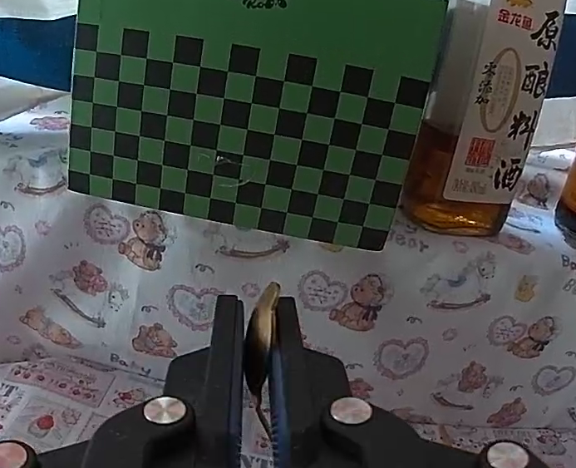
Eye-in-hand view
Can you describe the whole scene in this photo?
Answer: Dark gripper fingers hold a slim, brassy, spoon-like object above a pale cloth printed with bears and hearts. Behind it are a green and black checkered object and a bottle of amber liquid with a label in Chinese characters. Part of another dark item shows at the right edge.
How long would a straight line from the brassy metal spoon located at <265, 331> to point <23, 86> be? Give it in m. Use a full sentence.
Answer: Going straight from the brassy metal spoon located at <265, 331> to point <23, 86> covers 0.295 meters.
How far is point <197, 7> from point <561, 129>? Give it in m. Tell me briefly.
Answer: Point <197, 7> and point <561, 129> sit about 0.286 meters from each other.
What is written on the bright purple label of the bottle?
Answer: The bottle's label isn't purple; it is a pale label with Chinese characters.
From this vantage point, how far off is point <23, 86>? Give it in m. Tell me briefly.
Answer: The distance between the lens and point <23, 86> is 0.311 meters.
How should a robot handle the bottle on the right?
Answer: Grip it firmly and keep it upright.
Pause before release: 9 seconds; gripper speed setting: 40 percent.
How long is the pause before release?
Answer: The pause before release is 9 seconds.
